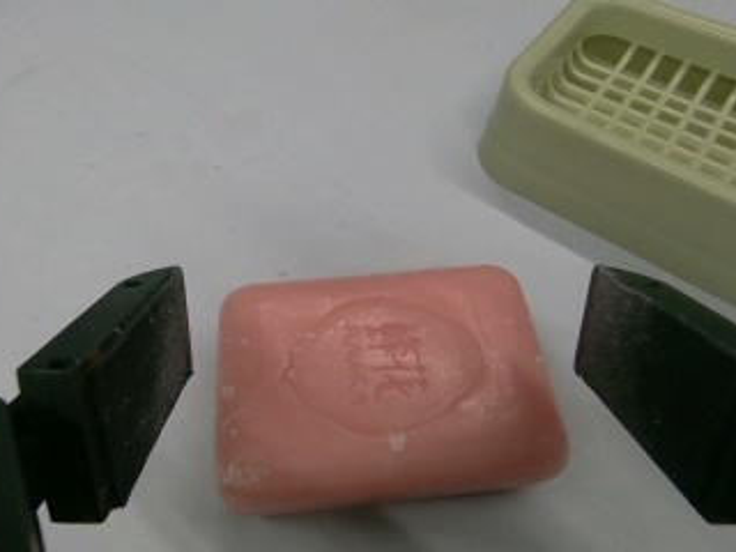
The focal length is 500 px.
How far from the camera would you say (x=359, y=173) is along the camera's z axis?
18.3 cm

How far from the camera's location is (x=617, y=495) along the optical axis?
12.8cm

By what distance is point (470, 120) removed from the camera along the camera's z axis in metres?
0.200

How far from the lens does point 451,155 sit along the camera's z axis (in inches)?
7.46

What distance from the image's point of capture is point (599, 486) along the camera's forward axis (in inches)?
5.07

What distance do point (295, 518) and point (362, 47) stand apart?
0.192 meters

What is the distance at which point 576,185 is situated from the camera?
0.163 metres

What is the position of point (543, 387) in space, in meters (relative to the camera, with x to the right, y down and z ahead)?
(0.039, 0.025, 0.114)

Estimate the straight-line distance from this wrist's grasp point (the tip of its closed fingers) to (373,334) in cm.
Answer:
0.8

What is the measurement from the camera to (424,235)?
16.9 centimetres

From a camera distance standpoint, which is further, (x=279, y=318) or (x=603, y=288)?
(x=279, y=318)

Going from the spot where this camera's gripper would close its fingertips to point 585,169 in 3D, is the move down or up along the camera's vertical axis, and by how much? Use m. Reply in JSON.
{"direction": "up", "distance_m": 0.039}

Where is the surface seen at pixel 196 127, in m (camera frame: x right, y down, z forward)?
(-0.067, -0.058, 0.193)

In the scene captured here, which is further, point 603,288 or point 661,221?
point 661,221

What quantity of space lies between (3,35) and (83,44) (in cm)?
4.1

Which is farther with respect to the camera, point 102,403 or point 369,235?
point 369,235

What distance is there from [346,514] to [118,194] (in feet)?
0.432

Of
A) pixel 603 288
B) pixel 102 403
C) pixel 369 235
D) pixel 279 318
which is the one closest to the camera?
pixel 102 403

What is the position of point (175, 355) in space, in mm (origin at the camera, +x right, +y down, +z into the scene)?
(-35, 14, 90)

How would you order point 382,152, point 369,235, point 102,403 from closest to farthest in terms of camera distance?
point 102,403 < point 369,235 < point 382,152

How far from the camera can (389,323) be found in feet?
0.387

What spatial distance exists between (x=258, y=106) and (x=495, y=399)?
0.491 feet

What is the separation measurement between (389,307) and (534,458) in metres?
0.046

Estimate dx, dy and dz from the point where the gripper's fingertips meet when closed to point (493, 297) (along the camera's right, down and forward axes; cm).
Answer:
(2.7, -0.1, 1.1)

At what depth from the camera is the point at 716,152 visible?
173 millimetres

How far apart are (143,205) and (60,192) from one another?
0.032 meters

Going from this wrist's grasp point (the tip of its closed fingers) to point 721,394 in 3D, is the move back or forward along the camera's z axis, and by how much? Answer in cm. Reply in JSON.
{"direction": "back", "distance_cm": 4.4}
